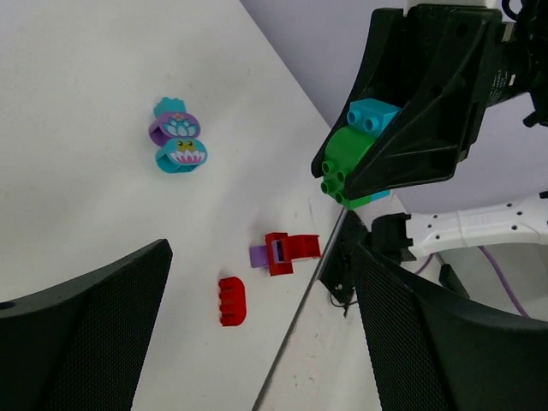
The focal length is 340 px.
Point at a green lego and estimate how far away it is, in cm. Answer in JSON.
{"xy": [348, 145], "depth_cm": 21.7}
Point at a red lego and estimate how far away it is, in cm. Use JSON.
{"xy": [233, 307], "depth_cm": 43.4}
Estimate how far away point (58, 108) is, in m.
0.377
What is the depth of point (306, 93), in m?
0.778
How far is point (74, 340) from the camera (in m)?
0.080
